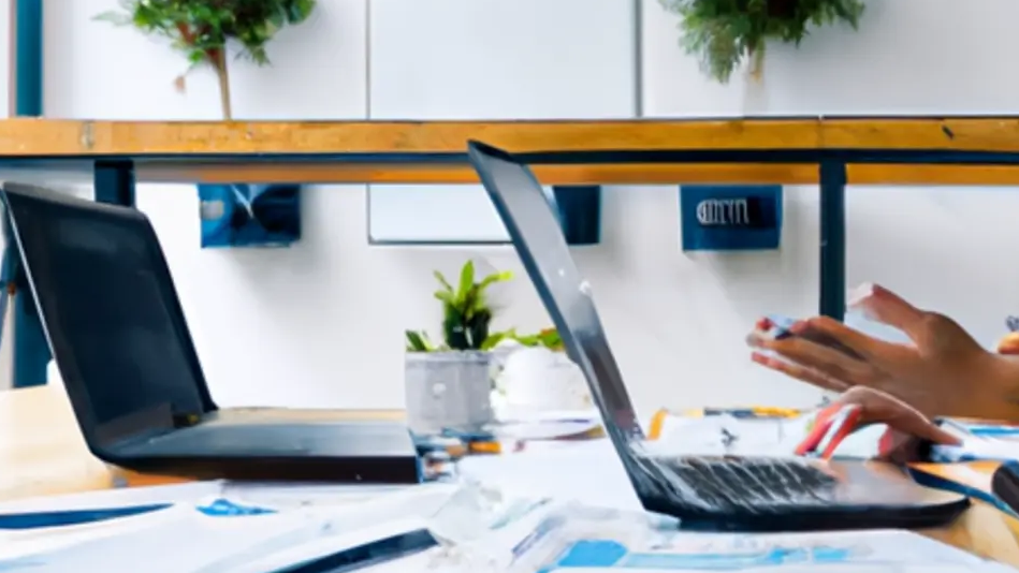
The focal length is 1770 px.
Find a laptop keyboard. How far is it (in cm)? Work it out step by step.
Pixel: (737, 481)
Edge pixels: (642, 474), (834, 485)
Span in the image = sqrt((834 - 642)^2 + (485 - 474)^2) = 192 px
True span ≈ 11.5 cm
Distance = focal length * true span / span in the image = 1770 * 11.5 / 192 = 106.0 cm
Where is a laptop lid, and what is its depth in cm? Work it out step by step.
Pixel: (557, 280)
Edge pixels: (479, 142), (631, 438)
Span in the image = sqrt((631 - 479)^2 + (438 - 142)^2) = 333 px
True span ≈ 20.0 cm
Distance = focal length * true span / span in the image = 1770 * 20.0 / 333 = 106.3 cm
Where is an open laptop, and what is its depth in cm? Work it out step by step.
Pixel: (692, 475)
Edge pixels: (469, 159), (915, 527)
Span in the image = sqrt((915 - 469)^2 + (527 - 159)^2) = 578 px
True span ≈ 34.0 cm
Distance = focal length * true span / span in the image = 1770 * 34.0 / 578 = 104.1 cm
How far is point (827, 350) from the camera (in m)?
1.285
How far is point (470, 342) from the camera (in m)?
1.519
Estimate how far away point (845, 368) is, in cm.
129.5
